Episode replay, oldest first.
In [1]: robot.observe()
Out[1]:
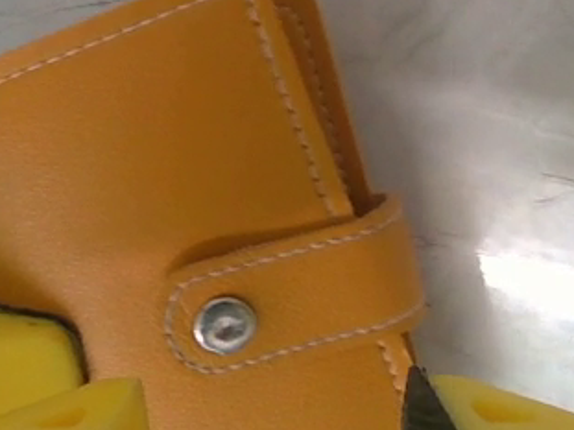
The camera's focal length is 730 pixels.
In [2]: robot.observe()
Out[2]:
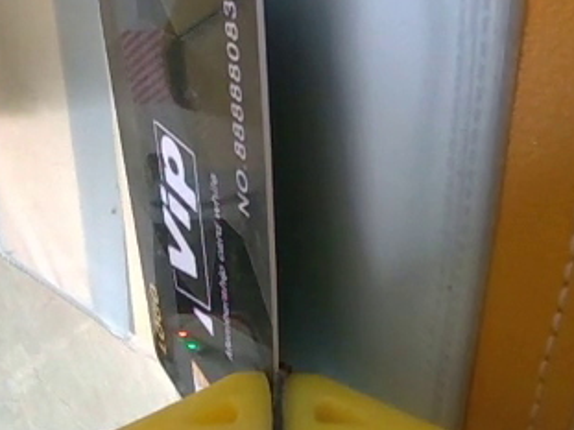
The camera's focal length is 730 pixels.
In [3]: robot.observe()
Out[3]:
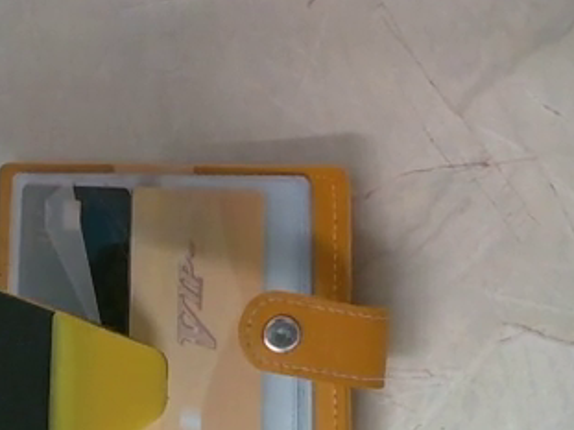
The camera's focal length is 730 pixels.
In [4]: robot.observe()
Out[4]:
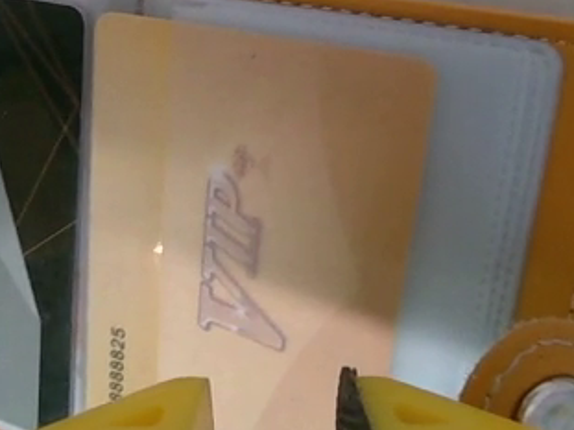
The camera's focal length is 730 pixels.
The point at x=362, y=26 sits 99 millimetres from the camera.
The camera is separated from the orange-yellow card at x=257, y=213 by 112 millimetres.
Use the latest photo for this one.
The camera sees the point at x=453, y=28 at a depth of 97 millimetres.
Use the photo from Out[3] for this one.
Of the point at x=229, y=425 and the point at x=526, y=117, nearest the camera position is the point at x=526, y=117.
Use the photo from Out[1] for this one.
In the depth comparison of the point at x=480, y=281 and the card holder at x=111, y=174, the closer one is the card holder at x=111, y=174.
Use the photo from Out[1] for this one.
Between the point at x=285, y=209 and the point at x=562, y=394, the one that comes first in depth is the point at x=285, y=209.
